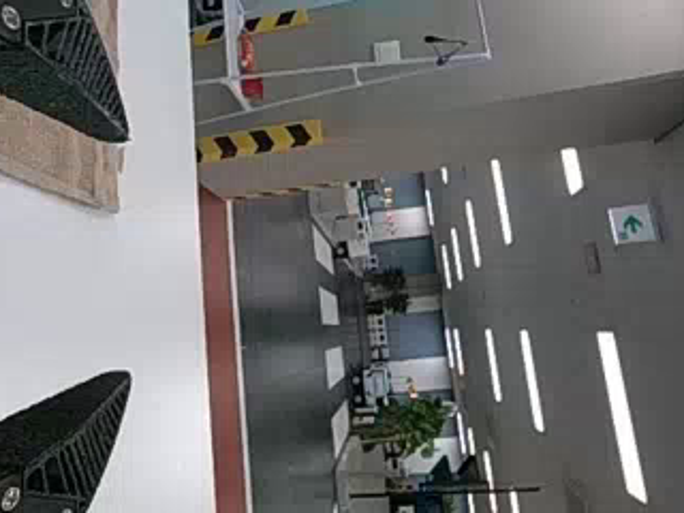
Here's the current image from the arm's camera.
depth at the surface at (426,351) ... 11.2 metres.
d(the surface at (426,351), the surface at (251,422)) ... 8.5 metres.
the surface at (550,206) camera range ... 4.8 metres.
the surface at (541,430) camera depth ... 5.9 metres.
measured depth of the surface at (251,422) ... 3.2 metres.
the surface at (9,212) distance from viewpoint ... 0.3 metres.
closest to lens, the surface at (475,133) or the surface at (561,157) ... The surface at (475,133).
